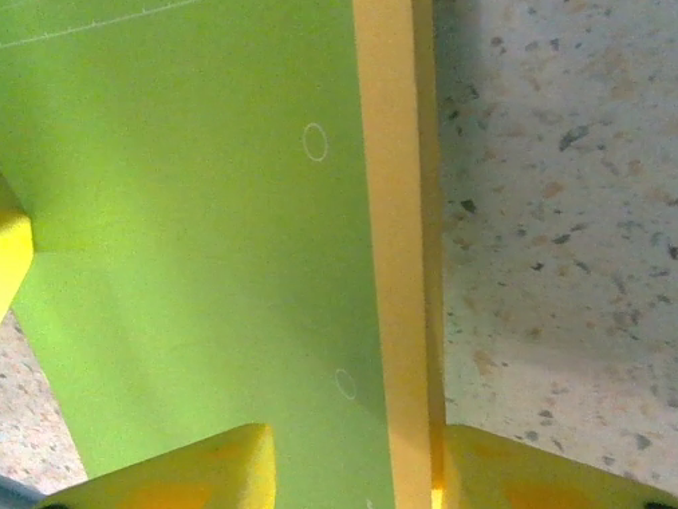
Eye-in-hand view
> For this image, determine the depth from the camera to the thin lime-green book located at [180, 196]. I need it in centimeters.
12.0 centimeters
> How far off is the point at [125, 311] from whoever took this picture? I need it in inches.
5.8 inches
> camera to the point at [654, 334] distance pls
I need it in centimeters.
9.2 centimeters
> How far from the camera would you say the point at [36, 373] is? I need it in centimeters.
19.2 centimeters
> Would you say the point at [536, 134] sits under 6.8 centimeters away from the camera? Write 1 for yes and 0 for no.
0
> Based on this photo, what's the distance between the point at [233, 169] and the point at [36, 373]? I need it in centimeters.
13.6 centimeters
